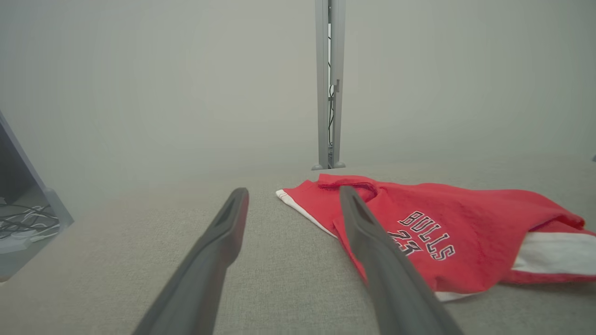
nearer to lens (the surface at (250, 113) / the surface at (496, 264)) ... the surface at (496, 264)
distance to the surface at (532, 139) minus distance to the surface at (452, 270) ... 53.8 centimetres
sensor-to-surface at (335, 205) distance ... 33.9 centimetres
true distance the surface at (88, 117) to the surface at (496, 264) ... 96.7 centimetres
the surface at (202, 32) depth ... 57.4 centimetres
the surface at (88, 117) depth value ... 66.6 centimetres
